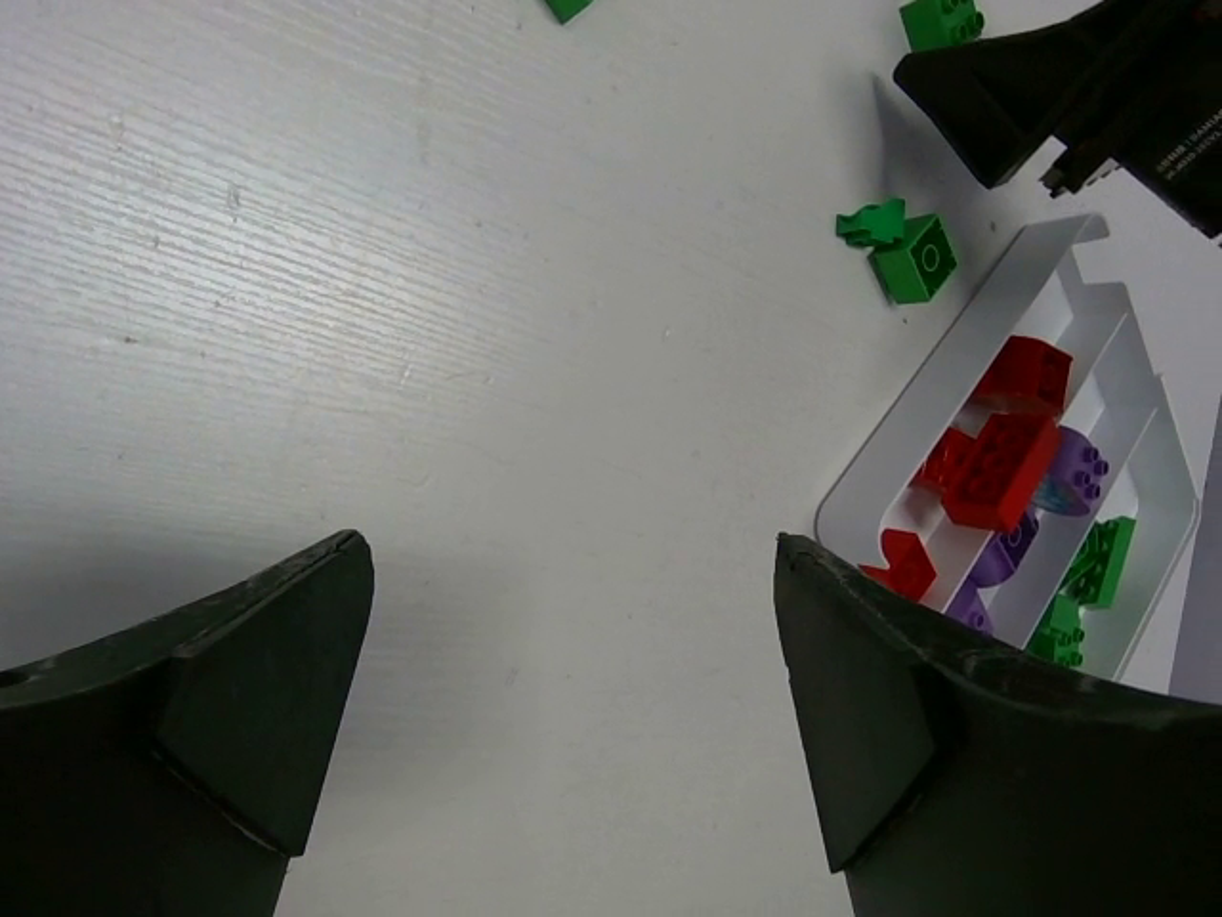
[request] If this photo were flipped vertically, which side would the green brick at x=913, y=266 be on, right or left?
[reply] right
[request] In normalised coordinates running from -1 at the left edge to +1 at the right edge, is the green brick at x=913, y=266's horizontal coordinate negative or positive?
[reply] positive
